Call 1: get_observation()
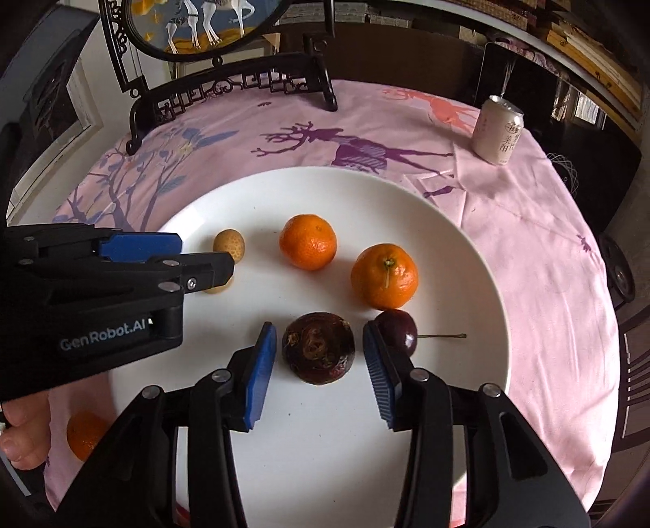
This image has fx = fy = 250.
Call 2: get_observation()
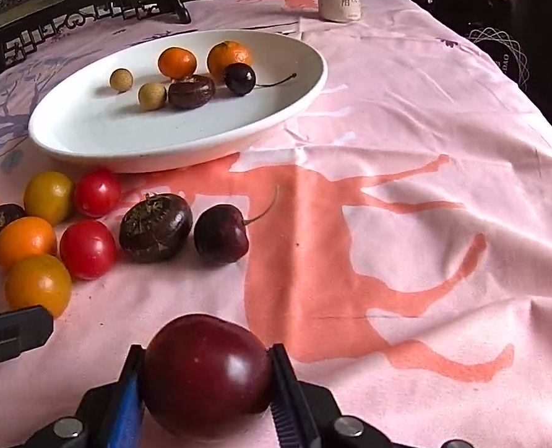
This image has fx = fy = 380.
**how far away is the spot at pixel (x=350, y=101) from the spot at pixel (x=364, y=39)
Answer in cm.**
That's roughly 16.9 cm.

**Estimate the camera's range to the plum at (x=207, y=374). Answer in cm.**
9.5 cm.

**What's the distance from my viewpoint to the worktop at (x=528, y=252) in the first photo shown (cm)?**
I'd say 17.9 cm.

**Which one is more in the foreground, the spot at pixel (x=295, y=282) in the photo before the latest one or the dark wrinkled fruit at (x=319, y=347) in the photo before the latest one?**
The dark wrinkled fruit at (x=319, y=347) in the photo before the latest one is the nearer one.

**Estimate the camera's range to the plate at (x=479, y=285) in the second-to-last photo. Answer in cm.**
13.7 cm or so.

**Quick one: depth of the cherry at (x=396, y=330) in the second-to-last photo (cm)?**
Estimated at 12.4 cm.

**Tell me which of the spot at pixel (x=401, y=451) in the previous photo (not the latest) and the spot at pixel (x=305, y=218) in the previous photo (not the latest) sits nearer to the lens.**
Looks like the spot at pixel (x=401, y=451) in the previous photo (not the latest).

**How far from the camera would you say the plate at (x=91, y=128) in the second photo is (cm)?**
About 29.6 cm.

